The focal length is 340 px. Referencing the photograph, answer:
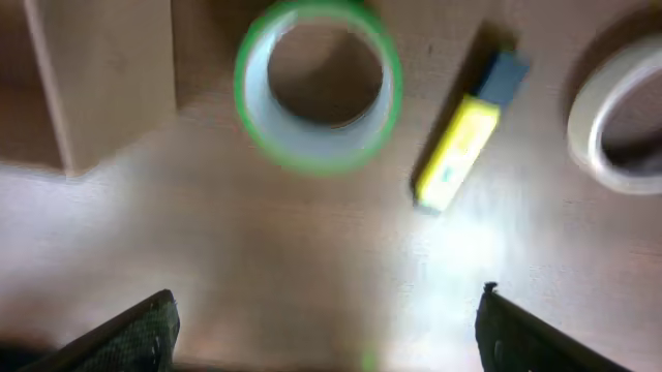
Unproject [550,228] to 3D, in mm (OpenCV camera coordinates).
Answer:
(181, 36, 270)

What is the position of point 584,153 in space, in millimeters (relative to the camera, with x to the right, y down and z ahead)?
(169, -21, 218)

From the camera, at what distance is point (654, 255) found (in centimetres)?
27.7

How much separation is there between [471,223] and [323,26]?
0.620 feet

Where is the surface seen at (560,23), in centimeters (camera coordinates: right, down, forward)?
(13.8, -9.7, 19.8)

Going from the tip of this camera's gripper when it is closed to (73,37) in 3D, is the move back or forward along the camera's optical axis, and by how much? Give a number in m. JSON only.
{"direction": "forward", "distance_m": 0.042}

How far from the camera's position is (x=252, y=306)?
342 mm

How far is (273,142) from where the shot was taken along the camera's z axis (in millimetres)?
200

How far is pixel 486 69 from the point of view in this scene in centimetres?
20.4

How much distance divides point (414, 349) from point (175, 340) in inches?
12.85

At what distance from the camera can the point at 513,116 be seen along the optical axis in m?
0.23

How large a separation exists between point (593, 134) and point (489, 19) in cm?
9.6

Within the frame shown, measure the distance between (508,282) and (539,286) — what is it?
2.9cm

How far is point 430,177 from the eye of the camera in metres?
0.24

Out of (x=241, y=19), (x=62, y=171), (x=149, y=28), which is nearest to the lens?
(x=62, y=171)

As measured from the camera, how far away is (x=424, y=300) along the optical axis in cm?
32.1

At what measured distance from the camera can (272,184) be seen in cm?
26.8

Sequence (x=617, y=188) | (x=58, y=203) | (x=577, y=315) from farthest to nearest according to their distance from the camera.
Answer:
1. (x=577, y=315)
2. (x=58, y=203)
3. (x=617, y=188)

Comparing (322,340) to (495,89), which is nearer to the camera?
(495,89)

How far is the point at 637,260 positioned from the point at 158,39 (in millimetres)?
401

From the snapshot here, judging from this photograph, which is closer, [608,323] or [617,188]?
[617,188]

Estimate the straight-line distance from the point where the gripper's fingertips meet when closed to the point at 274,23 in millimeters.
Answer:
138

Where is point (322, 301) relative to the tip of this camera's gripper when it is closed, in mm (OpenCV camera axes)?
(-5, 80, 236)

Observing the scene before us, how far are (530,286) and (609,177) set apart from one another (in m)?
0.13

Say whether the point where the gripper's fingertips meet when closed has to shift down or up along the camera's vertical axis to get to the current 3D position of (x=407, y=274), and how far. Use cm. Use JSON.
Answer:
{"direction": "down", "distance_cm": 4.7}

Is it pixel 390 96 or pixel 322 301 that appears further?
pixel 322 301

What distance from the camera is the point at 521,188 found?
255mm
